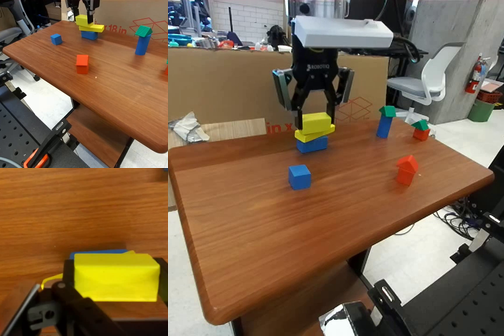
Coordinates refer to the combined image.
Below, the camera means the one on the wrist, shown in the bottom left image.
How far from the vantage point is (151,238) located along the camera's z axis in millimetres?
225

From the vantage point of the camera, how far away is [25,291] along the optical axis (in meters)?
0.113

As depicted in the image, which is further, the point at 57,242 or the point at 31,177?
the point at 57,242

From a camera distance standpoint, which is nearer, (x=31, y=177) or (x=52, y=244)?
(x=31, y=177)

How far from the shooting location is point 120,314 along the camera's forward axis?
0.257 m

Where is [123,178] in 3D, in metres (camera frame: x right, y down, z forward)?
(0.038, -0.071, 0.207)

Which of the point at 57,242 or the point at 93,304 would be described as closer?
the point at 93,304

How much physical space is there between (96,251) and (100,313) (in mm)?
137

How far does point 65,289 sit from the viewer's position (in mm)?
118

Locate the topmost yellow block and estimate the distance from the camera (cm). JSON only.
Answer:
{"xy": [116, 279], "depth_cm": 15.4}

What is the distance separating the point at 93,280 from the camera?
15.4 centimetres

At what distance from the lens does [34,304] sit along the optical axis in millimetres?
109

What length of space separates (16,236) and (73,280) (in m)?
0.128

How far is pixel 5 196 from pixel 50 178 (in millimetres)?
51

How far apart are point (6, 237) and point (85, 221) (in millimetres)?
88

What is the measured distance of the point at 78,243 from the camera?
0.760ft

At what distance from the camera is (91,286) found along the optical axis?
15.6 centimetres

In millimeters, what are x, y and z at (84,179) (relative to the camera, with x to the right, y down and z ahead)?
(1, -71, 209)
